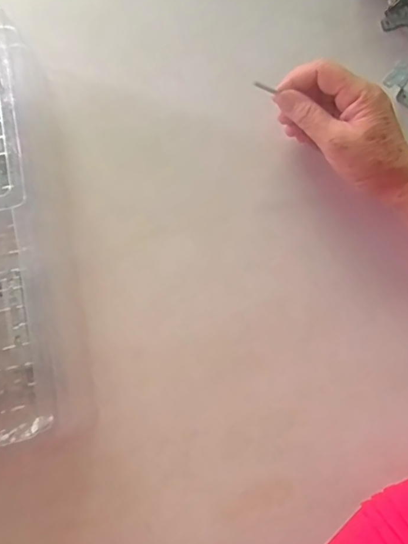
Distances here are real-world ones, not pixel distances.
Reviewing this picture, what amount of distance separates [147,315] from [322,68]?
0.822ft

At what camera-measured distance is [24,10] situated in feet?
1.533

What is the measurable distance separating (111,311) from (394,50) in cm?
36.9

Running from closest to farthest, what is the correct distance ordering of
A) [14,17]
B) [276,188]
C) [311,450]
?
[311,450], [276,188], [14,17]

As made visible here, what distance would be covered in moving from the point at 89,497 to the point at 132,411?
7.1 centimetres

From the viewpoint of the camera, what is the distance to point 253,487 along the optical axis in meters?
0.377

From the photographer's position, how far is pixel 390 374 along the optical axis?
0.393m

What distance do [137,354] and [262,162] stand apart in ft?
0.662

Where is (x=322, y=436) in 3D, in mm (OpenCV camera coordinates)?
(97, 133, 383)

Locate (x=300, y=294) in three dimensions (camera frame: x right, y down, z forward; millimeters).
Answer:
(86, 19, 409)

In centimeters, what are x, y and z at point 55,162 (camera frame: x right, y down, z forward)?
(-13.3, -10.0, 43.2)

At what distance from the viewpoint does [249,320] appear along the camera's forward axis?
1.335 ft

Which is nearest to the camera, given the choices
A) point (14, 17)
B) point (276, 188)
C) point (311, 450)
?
point (311, 450)

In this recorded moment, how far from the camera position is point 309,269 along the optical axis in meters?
0.411

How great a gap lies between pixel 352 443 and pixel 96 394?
21.1 cm

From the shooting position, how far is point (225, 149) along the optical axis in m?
0.432

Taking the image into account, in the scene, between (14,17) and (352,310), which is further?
(14,17)

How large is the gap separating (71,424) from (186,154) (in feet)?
0.823

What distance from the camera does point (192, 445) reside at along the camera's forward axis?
39.0cm

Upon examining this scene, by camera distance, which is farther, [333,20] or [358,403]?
[333,20]

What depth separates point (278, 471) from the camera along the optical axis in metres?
0.378

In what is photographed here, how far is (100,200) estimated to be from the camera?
1.407 feet

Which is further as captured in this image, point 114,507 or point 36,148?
point 36,148
